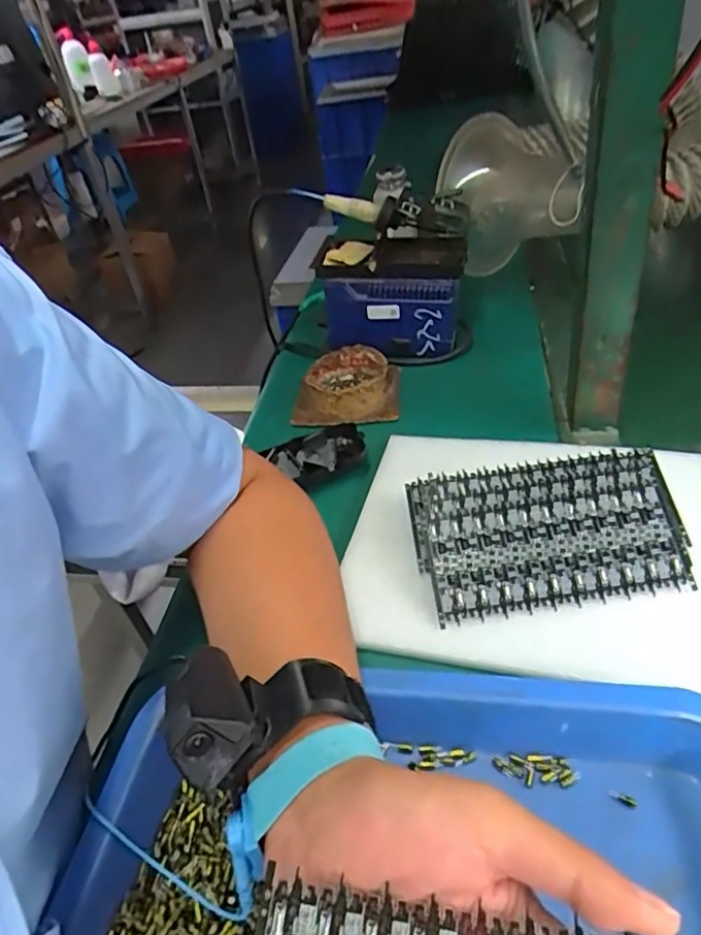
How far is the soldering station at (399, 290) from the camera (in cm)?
67.3
